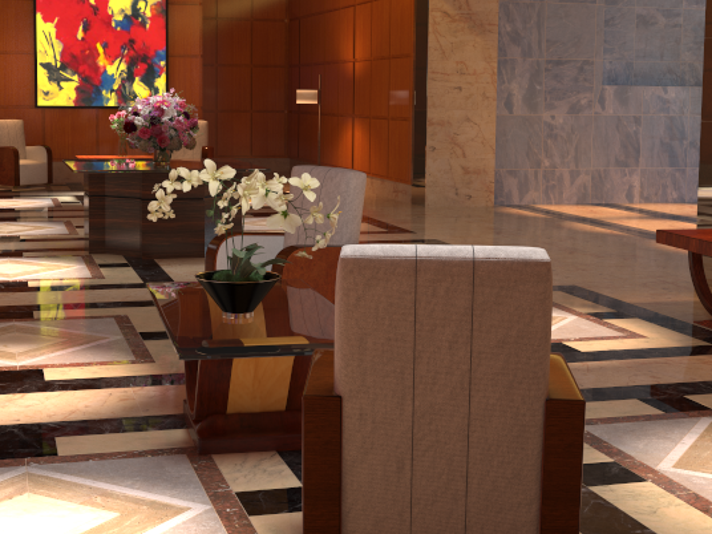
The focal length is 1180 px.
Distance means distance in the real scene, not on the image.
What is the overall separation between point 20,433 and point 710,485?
2.62 metres

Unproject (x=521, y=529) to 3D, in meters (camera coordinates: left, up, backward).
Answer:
(-0.44, -0.70, -3.18)

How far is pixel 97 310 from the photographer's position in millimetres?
7342

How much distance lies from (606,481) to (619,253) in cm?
642

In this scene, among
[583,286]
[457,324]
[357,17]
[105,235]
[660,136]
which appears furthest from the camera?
[357,17]

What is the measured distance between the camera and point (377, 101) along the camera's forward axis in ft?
52.3

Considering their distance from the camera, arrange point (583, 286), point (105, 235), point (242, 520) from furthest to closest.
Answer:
point (105, 235) > point (583, 286) > point (242, 520)

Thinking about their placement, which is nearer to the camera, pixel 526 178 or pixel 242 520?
pixel 242 520

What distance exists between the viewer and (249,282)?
4407mm

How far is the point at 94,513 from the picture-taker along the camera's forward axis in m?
3.81

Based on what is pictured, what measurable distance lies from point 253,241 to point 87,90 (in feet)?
39.2

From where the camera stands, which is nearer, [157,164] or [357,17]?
[157,164]

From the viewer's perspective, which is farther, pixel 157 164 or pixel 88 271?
pixel 157 164

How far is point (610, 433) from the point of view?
15.8 feet

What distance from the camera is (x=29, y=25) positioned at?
17240 millimetres

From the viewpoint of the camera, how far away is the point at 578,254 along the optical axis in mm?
10297

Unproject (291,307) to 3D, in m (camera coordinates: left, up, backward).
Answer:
(0.26, -0.16, -4.78)

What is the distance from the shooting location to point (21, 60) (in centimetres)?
1727

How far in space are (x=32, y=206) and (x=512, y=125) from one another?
5.98 meters

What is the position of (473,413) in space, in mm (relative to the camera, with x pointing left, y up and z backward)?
(-305, -380, -3093)

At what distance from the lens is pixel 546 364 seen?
10.0 feet

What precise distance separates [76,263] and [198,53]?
930 centimetres

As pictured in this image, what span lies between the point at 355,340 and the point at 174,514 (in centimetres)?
114
